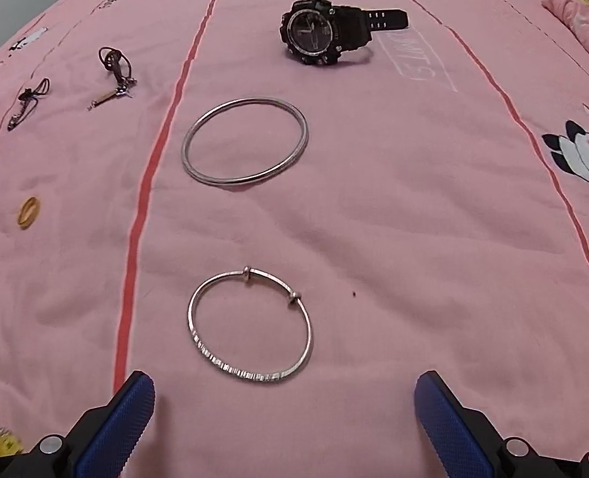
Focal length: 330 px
<question>Which of the two, the surface at (x=413, y=218) or the surface at (x=106, y=174), is further from the camera?</question>
<answer>The surface at (x=106, y=174)</answer>
<question>the surface at (x=38, y=221) further from lens than the surface at (x=535, y=431)</question>
<answer>Yes</answer>
<question>Please report the distance between the lens and the surface at (x=308, y=318). Measure in cm.</question>
<answer>~12.6 cm</answer>
<question>From the camera's point of view, is the surface at (x=397, y=54) or the surface at (x=71, y=190) farther away?</question>
<answer>The surface at (x=397, y=54)</answer>
